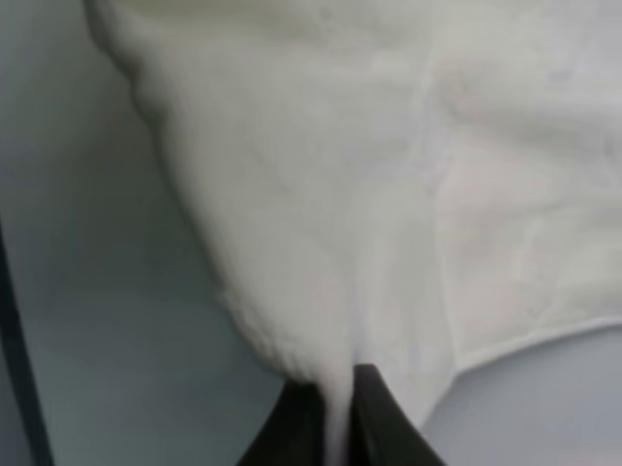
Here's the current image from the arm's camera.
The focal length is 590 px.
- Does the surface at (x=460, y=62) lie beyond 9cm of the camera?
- yep
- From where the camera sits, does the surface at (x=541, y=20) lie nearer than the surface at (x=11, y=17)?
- nope
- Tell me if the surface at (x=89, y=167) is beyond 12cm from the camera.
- yep
